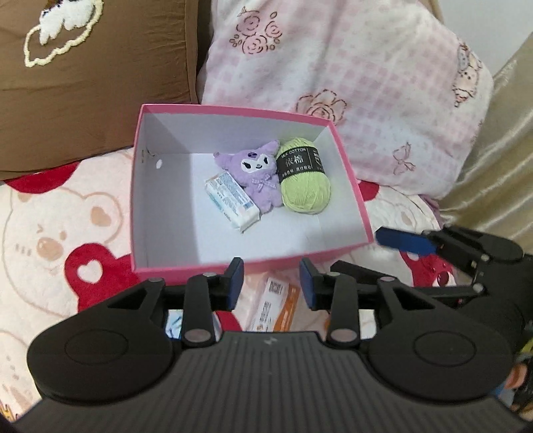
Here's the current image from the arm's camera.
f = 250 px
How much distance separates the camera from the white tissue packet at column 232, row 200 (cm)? 35.3
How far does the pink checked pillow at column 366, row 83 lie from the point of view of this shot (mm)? 355
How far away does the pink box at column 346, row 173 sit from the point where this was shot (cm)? 35.1
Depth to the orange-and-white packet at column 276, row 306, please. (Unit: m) 0.307
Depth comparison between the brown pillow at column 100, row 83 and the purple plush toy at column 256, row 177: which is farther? purple plush toy
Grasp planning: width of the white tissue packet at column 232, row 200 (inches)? 1.8
